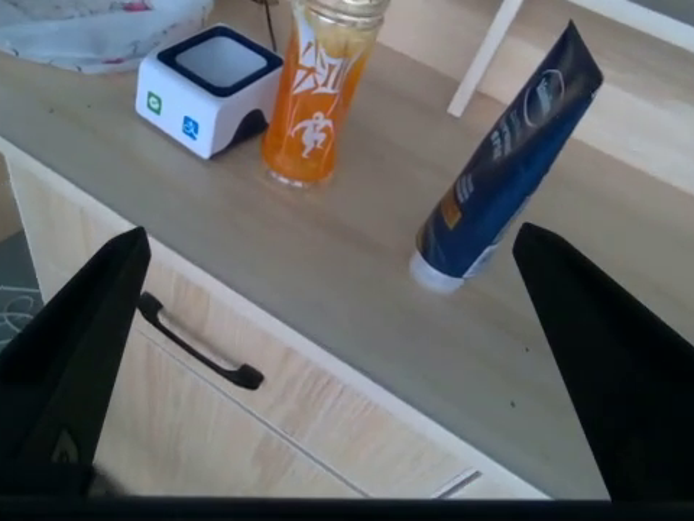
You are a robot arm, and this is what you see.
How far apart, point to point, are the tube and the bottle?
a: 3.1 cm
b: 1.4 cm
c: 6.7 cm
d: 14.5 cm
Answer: d
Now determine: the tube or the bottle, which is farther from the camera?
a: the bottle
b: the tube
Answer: a
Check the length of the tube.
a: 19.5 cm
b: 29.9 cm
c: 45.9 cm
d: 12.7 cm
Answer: a
